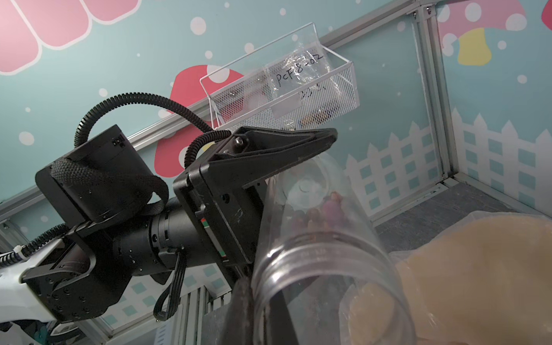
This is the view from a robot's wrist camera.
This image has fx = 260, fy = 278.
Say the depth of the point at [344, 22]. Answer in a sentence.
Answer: The point at [344, 22] appears at a camera distance of 53.9 cm.
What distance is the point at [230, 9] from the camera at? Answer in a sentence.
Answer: Along the camera's viewing axis, the point at [230, 9] is 48.5 cm out.
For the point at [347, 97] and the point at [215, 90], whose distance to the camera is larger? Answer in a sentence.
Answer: Ranking the point at [347, 97] and the point at [215, 90] by depth, the farther comes out as the point at [215, 90].
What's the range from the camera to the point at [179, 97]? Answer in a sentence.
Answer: In this image, the depth of the point at [179, 97] is roughly 52.7 cm.
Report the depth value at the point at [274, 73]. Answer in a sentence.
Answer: The point at [274, 73] sits 50.0 cm from the camera.
